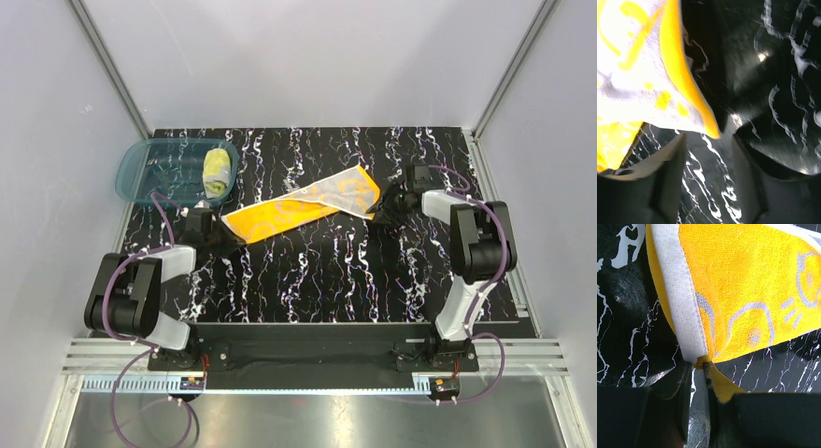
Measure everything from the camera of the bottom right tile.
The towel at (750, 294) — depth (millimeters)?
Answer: 169 mm.
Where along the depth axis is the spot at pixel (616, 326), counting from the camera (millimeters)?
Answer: 108 mm.
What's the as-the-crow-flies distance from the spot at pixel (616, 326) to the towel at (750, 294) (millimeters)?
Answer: 117 mm.
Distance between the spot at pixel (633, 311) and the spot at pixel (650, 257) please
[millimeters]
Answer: 34 mm.
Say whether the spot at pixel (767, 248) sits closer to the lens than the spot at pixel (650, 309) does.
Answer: No.
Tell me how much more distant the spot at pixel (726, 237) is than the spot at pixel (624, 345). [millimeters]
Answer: 24 mm.
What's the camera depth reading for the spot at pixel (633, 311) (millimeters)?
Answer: 112 mm.
